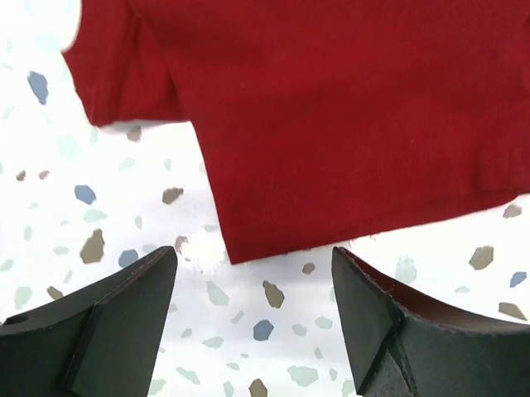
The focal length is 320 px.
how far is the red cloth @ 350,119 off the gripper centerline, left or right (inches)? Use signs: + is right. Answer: 2.1
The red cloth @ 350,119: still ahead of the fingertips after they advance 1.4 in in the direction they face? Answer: yes
